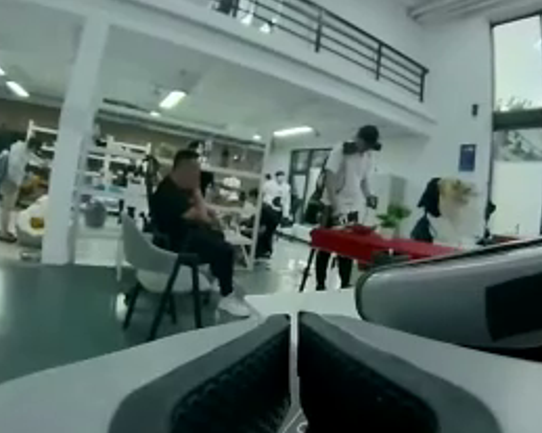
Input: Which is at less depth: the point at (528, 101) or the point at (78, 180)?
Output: The point at (78, 180)
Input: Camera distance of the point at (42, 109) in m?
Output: 5.93 metres
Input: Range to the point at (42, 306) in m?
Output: 1.94 metres
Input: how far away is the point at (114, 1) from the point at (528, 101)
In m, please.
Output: 5.90 metres
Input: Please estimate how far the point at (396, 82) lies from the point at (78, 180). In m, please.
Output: 5.07 metres
